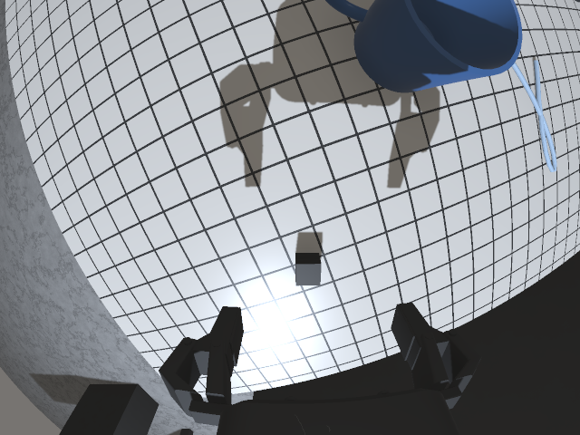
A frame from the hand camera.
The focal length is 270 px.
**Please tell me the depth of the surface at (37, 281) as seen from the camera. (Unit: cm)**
117.7 centimeters

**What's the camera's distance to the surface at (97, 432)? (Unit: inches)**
39.7 inches

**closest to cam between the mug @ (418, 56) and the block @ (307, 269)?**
the mug

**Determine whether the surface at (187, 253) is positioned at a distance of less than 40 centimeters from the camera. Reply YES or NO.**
YES

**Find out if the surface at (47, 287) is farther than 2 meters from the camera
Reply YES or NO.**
NO

